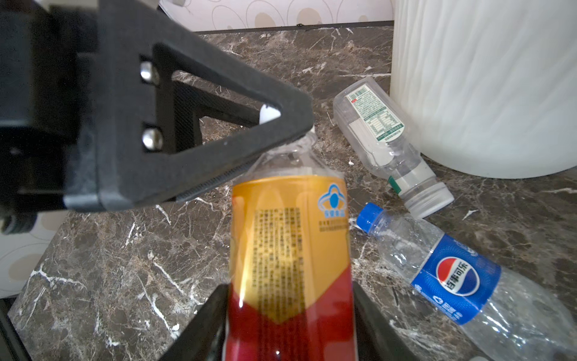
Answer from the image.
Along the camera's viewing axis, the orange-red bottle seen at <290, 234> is 71 millimeters out.
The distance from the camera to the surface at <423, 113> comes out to 200 millimeters.
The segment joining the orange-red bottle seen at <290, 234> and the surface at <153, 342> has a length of 348 millimeters.
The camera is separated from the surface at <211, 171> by 73 millimeters.
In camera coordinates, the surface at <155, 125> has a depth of 68 millimeters.
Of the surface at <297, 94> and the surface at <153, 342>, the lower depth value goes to the surface at <297, 94>.
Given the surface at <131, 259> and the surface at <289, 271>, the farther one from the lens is the surface at <131, 259>.
